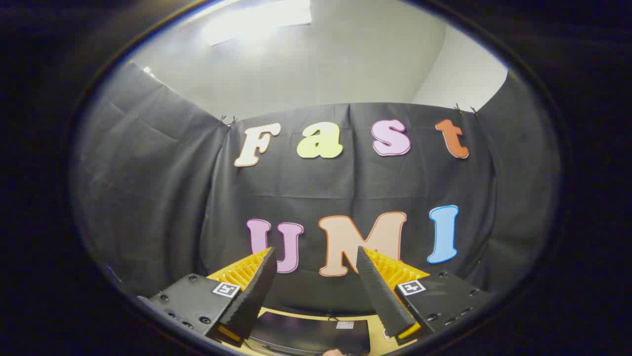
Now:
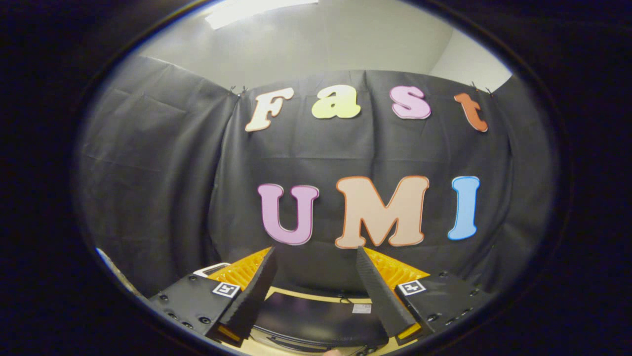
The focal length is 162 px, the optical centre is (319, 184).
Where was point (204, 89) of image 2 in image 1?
[195, 118]
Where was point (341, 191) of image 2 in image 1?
[323, 228]
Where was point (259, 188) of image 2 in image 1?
[248, 222]
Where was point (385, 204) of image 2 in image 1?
[364, 239]
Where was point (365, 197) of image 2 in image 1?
[345, 233]
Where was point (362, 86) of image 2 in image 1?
[345, 122]
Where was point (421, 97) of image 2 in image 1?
[402, 130]
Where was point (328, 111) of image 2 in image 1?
[312, 151]
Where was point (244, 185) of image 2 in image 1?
[233, 217]
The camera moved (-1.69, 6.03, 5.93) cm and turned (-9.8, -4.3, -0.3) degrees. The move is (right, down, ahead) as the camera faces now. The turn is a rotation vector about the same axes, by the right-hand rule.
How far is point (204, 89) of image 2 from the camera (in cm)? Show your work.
Match in image 1: (195, 118)
Lens distortion: too large to triangulate
Depth by eye: about 59.6 cm
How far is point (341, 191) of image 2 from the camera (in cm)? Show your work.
Match in image 1: (323, 228)
Lens distortion: too large to triangulate
Depth by eye: about 60.8 cm
